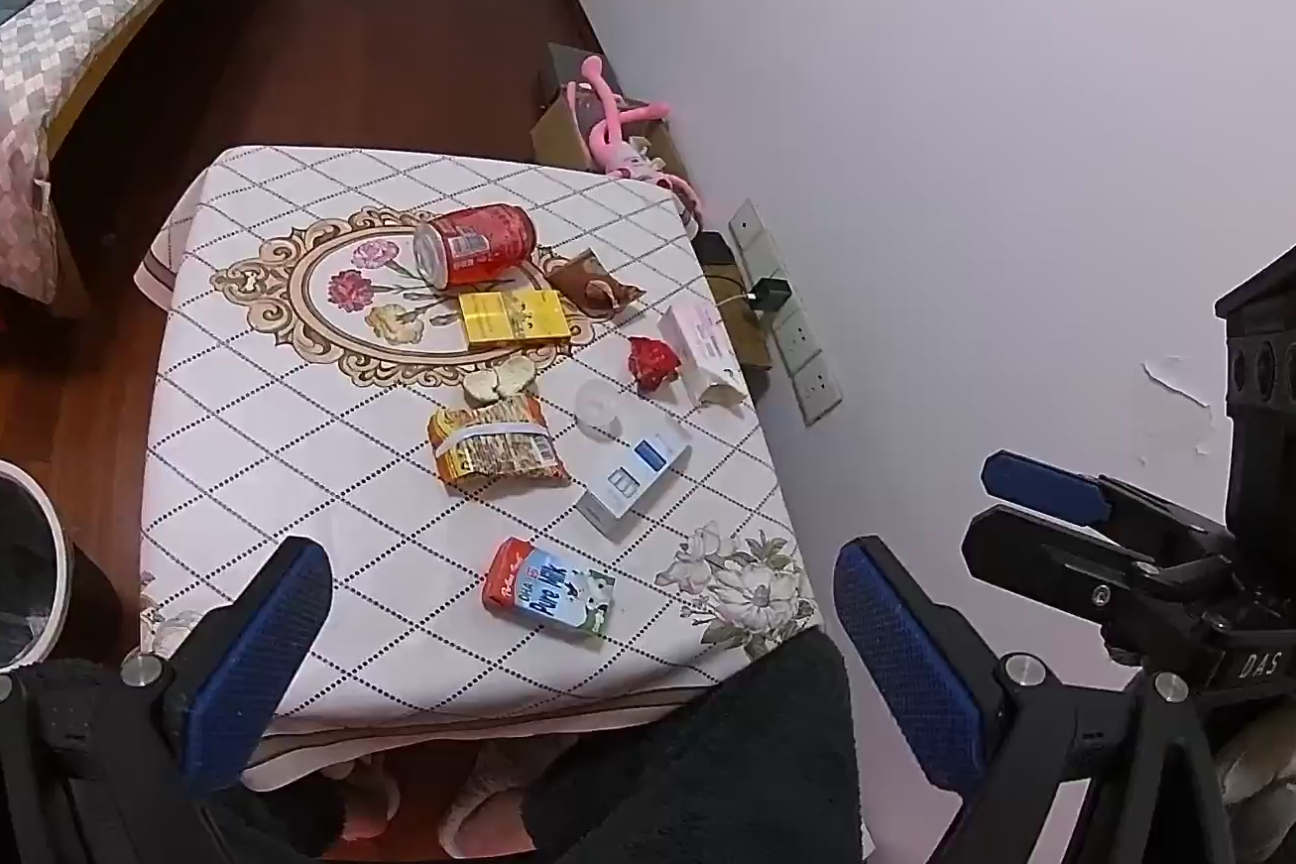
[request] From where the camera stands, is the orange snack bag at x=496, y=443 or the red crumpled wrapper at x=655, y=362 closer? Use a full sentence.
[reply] In this photo, of the orange snack bag at x=496, y=443 and the red crumpled wrapper at x=655, y=362, the one closer to the camera is the orange snack bag.
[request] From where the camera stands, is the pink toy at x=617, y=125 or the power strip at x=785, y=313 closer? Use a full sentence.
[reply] In this photo, of the pink toy at x=617, y=125 and the power strip at x=785, y=313, the one closer to the camera is the power strip.
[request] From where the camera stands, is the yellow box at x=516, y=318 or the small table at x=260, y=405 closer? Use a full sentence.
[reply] In this photo, of the yellow box at x=516, y=318 and the small table at x=260, y=405, the one closer to the camera is the small table.
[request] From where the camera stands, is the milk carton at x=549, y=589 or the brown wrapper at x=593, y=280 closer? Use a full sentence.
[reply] In this photo, of the milk carton at x=549, y=589 and the brown wrapper at x=593, y=280, the one closer to the camera is the milk carton.
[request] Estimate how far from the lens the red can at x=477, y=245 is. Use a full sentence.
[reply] From where the picture was taken, the red can at x=477, y=245 is about 52.2 centimetres away.
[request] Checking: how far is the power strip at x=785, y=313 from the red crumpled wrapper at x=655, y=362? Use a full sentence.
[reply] Between the power strip at x=785, y=313 and the red crumpled wrapper at x=655, y=362, the distance is 52.4 centimetres.
